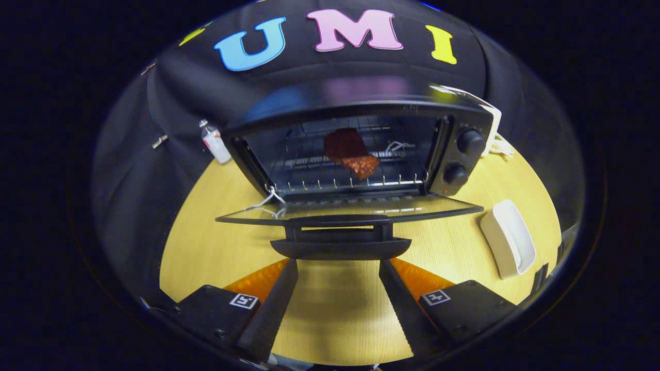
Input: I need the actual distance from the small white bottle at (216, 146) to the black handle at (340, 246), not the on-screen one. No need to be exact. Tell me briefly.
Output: About 53 cm apart.
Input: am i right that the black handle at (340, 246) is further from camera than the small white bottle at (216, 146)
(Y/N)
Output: N.
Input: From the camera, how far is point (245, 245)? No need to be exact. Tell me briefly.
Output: Estimated at 25 cm.
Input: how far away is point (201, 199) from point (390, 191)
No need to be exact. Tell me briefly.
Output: Straight line: 47 cm.
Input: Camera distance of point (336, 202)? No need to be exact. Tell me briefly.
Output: Maybe 28 cm.
